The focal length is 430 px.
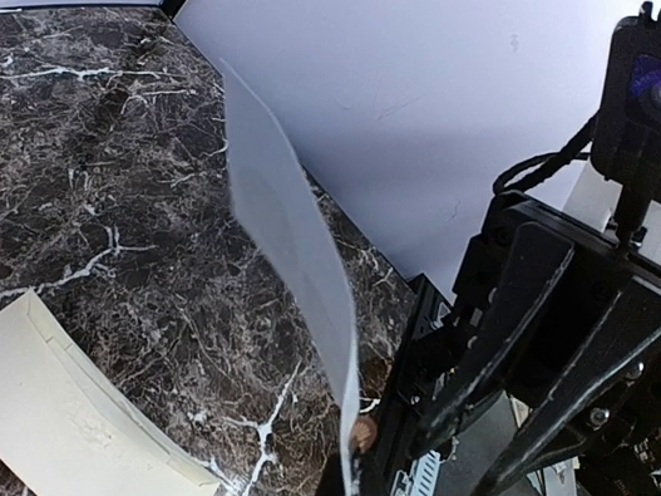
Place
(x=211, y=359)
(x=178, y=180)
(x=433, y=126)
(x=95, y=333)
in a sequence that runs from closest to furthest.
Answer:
(x=95, y=333)
(x=211, y=359)
(x=178, y=180)
(x=433, y=126)

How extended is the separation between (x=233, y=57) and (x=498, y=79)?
0.479 metres

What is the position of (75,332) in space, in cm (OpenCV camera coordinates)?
(-20.4, 6.8, 30.0)

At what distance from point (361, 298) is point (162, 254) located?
304mm

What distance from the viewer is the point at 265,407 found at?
39.3 cm

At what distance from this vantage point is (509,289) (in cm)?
11.7

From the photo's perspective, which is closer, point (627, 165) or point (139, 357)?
point (627, 165)

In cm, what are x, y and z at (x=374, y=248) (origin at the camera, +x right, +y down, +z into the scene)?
(7.4, 0.0, 72.5)

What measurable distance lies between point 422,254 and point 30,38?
0.714 m

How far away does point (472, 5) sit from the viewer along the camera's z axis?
577 millimetres

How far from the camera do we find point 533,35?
562 millimetres

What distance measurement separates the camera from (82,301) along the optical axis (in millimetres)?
318

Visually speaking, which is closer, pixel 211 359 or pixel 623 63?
pixel 623 63

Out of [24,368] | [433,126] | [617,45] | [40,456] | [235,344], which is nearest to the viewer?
[617,45]

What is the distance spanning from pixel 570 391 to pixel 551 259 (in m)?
0.046

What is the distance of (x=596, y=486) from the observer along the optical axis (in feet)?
8.858

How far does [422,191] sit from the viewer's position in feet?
2.398

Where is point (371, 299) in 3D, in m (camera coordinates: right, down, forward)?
(0.061, 0.076, 0.633)

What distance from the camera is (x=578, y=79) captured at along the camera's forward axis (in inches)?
22.17

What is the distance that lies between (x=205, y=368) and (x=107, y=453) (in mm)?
128

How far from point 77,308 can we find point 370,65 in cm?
57.6

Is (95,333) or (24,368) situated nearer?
(24,368)

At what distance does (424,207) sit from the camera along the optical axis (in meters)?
0.741
